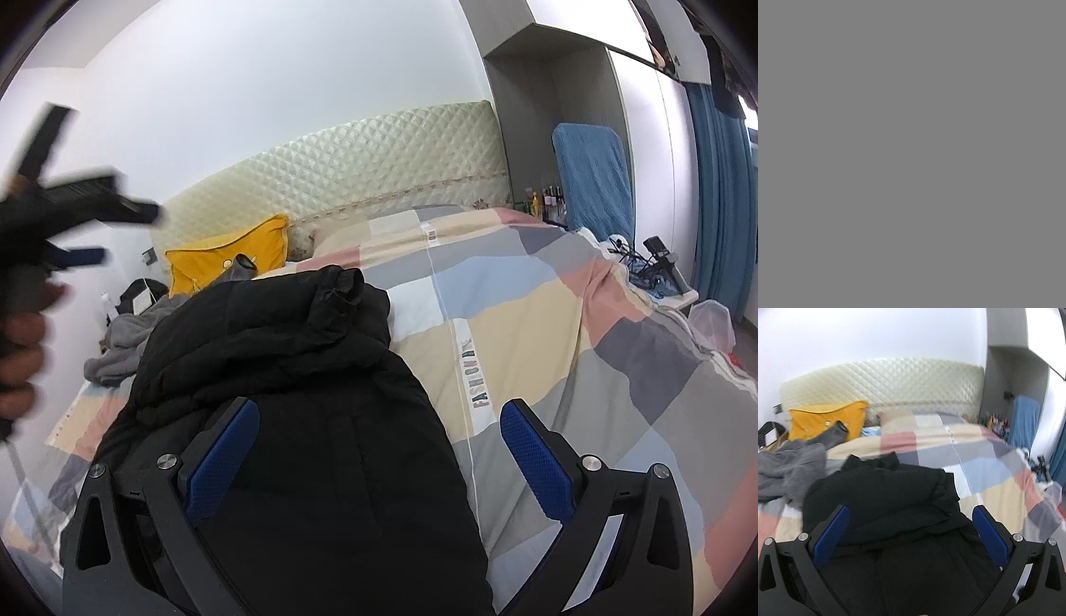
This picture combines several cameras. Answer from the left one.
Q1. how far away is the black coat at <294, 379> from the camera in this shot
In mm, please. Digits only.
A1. 335

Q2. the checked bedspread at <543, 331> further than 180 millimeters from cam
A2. Yes.

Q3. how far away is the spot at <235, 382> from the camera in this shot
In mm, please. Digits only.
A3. 332

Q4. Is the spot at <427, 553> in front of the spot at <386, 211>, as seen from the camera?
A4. Yes.

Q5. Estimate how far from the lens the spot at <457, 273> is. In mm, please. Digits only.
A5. 581

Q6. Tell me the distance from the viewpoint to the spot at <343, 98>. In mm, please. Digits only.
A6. 971

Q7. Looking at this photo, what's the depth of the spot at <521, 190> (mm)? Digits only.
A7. 1094

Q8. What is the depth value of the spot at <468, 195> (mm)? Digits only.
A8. 1091

